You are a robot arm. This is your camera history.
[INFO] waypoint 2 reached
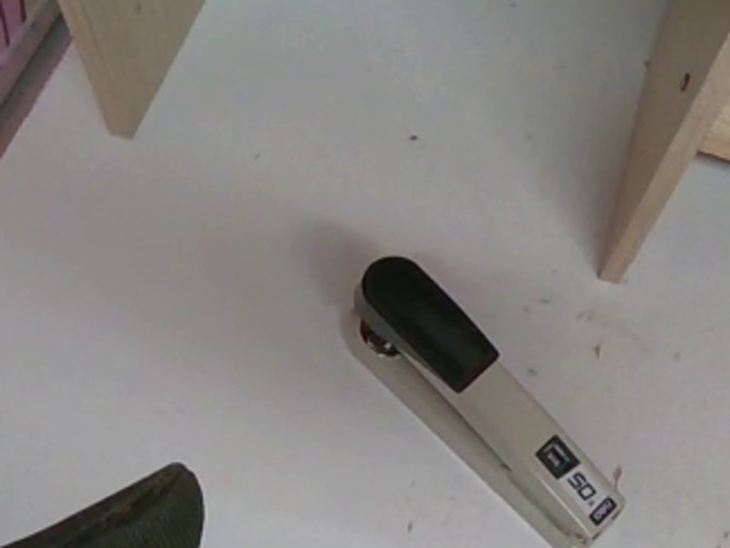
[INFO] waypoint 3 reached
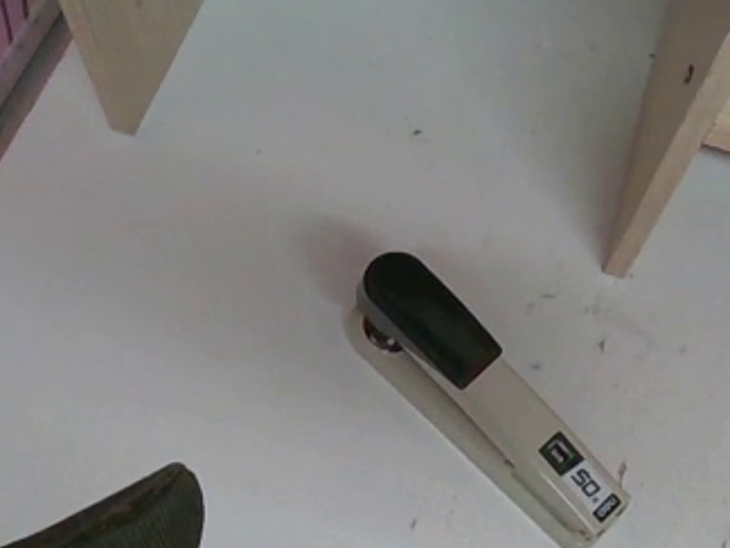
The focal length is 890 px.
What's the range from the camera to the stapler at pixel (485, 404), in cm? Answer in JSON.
{"answer_cm": 35.4}

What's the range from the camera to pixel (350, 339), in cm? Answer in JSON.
{"answer_cm": 41.5}

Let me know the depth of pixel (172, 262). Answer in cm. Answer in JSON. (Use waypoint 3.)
{"answer_cm": 43.5}

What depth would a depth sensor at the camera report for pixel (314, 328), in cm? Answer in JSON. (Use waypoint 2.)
{"answer_cm": 42.2}

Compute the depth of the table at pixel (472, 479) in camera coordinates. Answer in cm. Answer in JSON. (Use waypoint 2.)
{"answer_cm": 38.7}

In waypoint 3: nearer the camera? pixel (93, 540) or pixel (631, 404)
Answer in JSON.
{"answer": "pixel (93, 540)"}

